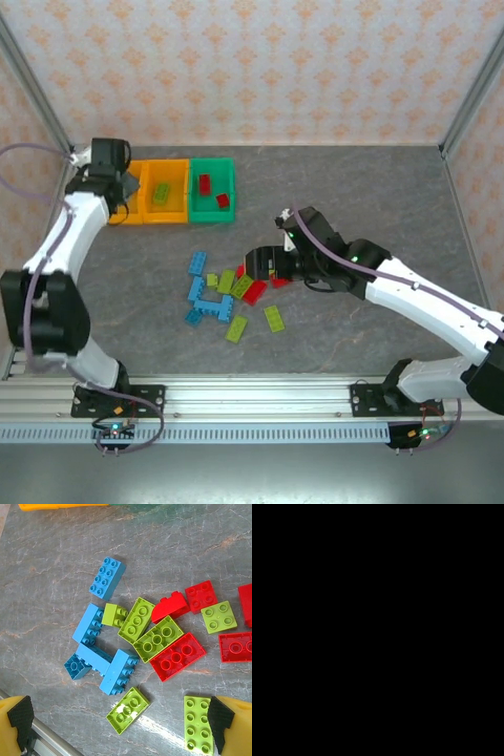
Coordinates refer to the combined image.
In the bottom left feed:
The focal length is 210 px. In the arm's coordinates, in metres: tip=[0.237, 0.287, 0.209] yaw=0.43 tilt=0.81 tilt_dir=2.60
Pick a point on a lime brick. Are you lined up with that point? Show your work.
Lime brick: at (127, 710)
Where the gripper would land if lowered straight down: (197, 680)
Offset right in the image ≈ -0.095 m
Offset up in the image ≈ -0.044 m
Image right, in the arm's axes = (cos(yaw), sin(yaw)) = (cos(0.43), sin(0.43)) = (0.909, 0.417)
Image up, in the arm's axes = (-sin(yaw), cos(yaw)) = (-0.417, 0.909)
Move = offset right × image right + offset up × image up = -0.095 × (0.909, 0.417) + (-0.044) × (-0.417, 0.909) = (-0.068, -0.080) m
Target = tip + move = (0.237, 0.287) + (-0.068, -0.080) = (0.169, 0.207) m
Distance to move = √((-0.068)² + (-0.080)²) = 0.105 m
Lined up (within 0.02 m)? 0.105 ≥ 0.02, so no
